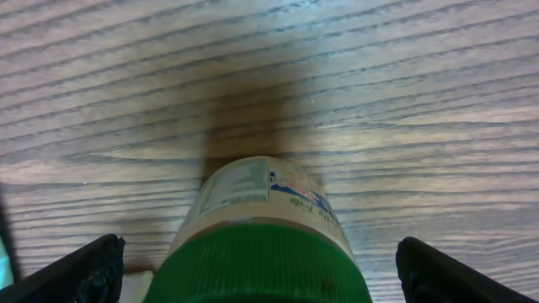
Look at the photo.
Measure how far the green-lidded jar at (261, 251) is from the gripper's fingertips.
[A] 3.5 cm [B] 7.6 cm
[A] 3.5 cm

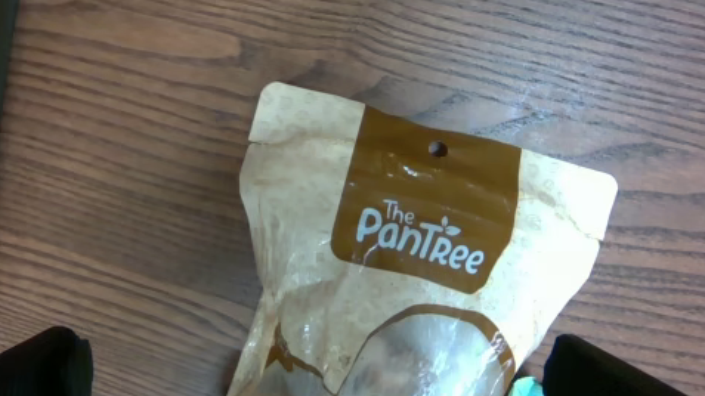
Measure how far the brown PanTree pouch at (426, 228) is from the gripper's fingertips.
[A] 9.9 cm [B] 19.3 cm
[A] 9.9 cm

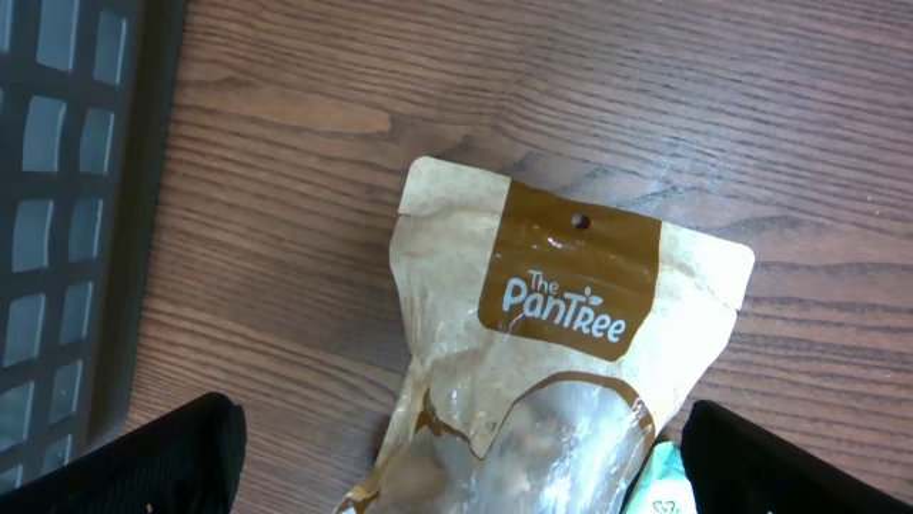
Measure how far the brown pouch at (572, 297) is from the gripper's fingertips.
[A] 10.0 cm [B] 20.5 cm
[A] 10.0 cm

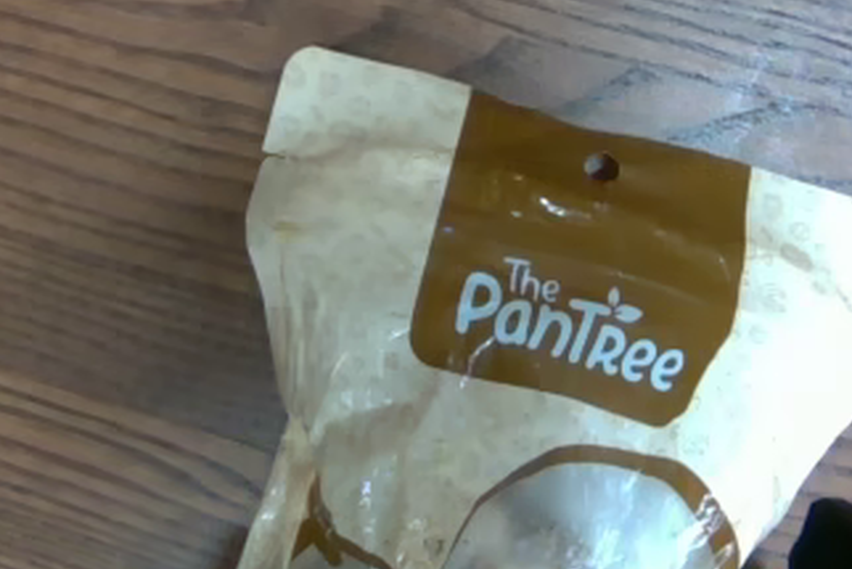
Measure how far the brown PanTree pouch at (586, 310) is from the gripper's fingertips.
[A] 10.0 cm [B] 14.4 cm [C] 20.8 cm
[A] 10.0 cm

